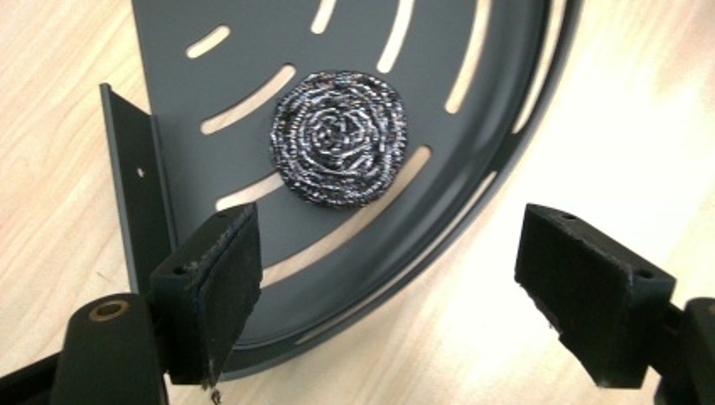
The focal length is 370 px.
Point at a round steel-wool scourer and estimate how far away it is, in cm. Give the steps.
Pixel: (339, 137)
Edges: (338, 71), (338, 208)
Apparent size = 208 − 71 = 137 px
Physical size ≈ 5.6 cm
Distance from the camera = focal length × physical size ÷ apparent size = 370 × 5.6 ÷ 137 = 15.1 cm
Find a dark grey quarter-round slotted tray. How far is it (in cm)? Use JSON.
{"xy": [471, 51], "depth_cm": 19.1}
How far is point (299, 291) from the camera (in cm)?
17.7
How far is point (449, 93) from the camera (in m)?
0.19
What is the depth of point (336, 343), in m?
0.17
